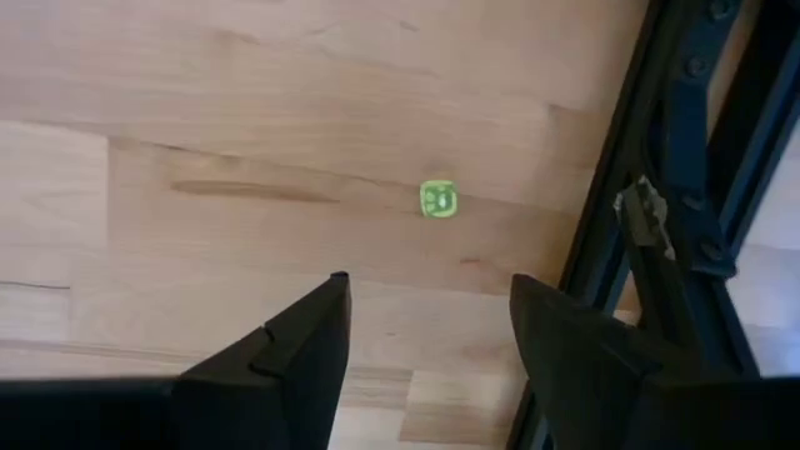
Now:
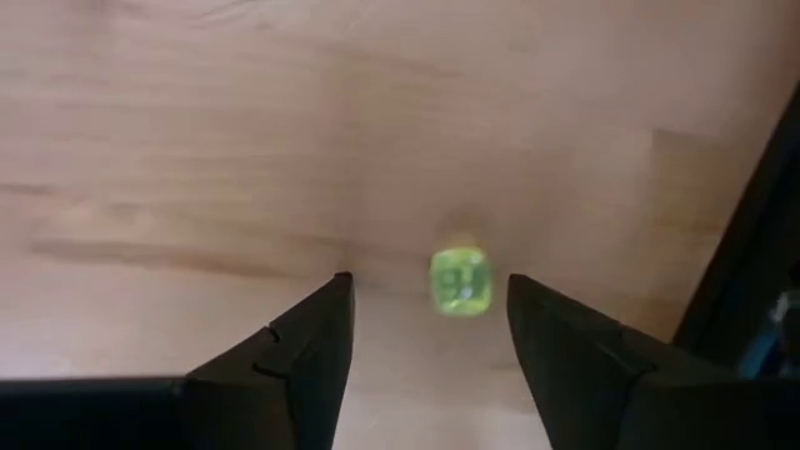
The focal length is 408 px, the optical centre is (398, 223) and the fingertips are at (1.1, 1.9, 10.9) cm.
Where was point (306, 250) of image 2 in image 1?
[344, 184]
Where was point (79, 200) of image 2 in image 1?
[203, 153]
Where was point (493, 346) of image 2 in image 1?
[461, 244]
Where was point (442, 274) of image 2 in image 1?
[426, 195]
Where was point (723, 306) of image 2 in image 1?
[598, 213]
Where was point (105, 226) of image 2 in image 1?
[220, 171]
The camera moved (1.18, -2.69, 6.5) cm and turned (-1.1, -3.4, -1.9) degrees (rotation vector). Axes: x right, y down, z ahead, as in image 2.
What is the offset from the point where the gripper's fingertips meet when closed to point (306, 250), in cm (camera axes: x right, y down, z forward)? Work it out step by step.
In image 1: (344, 184)
Lens distortion: small
Corrected for the turn = (344, 184) rotated by (1.1, 3.4, 1.9) degrees = (370, 175)
Parallax in y = 175 − 250 = -75 px
Pixels from centre = 175 − 223 = -48 px
Depth = (focal length × move down − pixels from centre × move ahead) / parallax = (408 × (-2.69) − (-48) × 6.5) / (-75) = (-1097.52 − (-312)) / (-75) = -785.52 / (-75) = 10.5 cm
Right of the camera = (x − centre x) × depth / focal length = (306 − 398) × 10.5 / 408 = -2.4 cm
Down from the camera = (y − centre y) × depth / focal length = (250 − 223) × 10.5 / 408 = 0.7 cm
From the fingertips = (right, down, depth) − fingertips = (-2.4, 0.7, 10.5) − (1.1, 1.9, 10.9) = (-3.5, -1.2, -0.4) cm
Would closing now pinch that exact spot? maybe
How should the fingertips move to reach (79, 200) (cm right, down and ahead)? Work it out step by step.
In image 1: (203, 153)
Lens distortion: small
Corrected for the turn = (203, 153) rotated by (1.1, 3.4, 1.9) degrees = (234, 141)
Parallax in x = 234 − 79 = 155 px
Pixels from centre = 234 − 398 = -164 px
Depth = (focal length × move right − pixels from centre × move ahead) / parallax = (408 × 1.18 − (-164) × 6.5) / 155 = (481.44 − (-1066)) / 155 = 1547.44 / 155 = 10.0 cm
Right of the camera = (x − centre x) × depth / focal length = (79 − 398) × 10.0 / 408 = -7.8 cm
Down from the camera = (y − centre y) × depth / focal length = (200 − 223) × 10.0 / 408 = -0.6 cm
From the fingertips = (right, down, depth) − fingertips = (-7.8, -0.6, 10.0) − (1.1, 1.9, 10.9) = (-8.9, -2.5, -0.9) cm
Would closing now pinch that exact spot? no
